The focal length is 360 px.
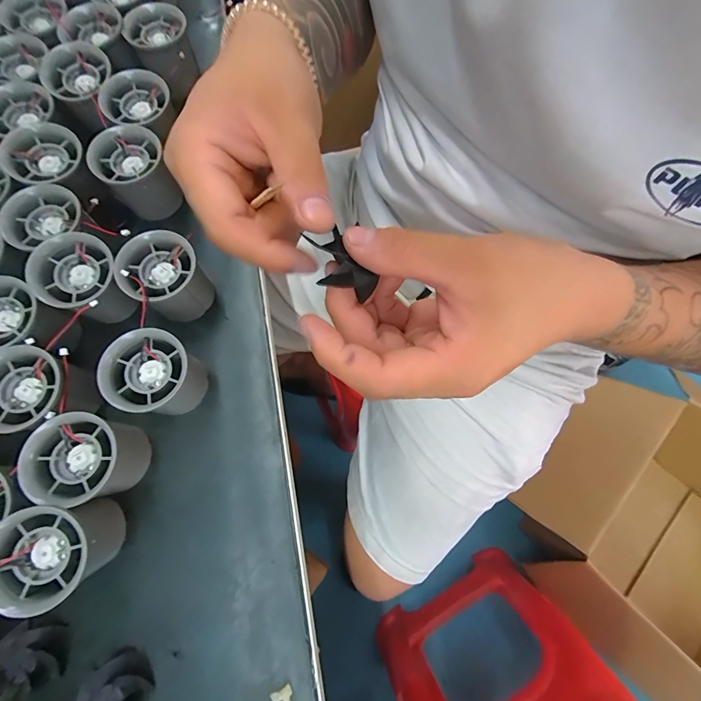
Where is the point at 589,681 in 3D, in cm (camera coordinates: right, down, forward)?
(34.7, 48.1, 51.7)

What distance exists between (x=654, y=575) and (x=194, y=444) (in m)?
1.37

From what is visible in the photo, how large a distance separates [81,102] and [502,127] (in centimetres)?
34.3

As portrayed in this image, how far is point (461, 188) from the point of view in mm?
273

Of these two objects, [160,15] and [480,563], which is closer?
[160,15]

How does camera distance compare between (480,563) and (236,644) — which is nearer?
(236,644)

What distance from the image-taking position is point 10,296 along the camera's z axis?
10.04 inches

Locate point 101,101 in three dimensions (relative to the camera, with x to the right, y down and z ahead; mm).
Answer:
(-207, -206, 295)

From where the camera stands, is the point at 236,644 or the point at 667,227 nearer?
the point at 667,227

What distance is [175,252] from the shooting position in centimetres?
26.7

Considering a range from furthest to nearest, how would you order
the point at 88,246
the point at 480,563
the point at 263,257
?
1. the point at 480,563
2. the point at 88,246
3. the point at 263,257

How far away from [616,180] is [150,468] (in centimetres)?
35.6

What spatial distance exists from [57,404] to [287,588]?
19.8 cm

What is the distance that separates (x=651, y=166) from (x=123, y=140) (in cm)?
36.6

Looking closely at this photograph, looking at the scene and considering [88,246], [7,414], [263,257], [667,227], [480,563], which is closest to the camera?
[263,257]

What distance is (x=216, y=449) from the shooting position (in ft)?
0.90

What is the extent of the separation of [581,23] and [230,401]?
305 mm

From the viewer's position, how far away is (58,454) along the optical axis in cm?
22.7

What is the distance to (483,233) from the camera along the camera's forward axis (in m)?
0.28

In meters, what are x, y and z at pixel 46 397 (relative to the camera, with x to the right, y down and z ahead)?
(-0.202, 0.032, 0.236)

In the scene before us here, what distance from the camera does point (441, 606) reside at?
0.79 metres

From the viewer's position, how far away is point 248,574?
251mm

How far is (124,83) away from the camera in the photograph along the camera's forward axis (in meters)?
0.30
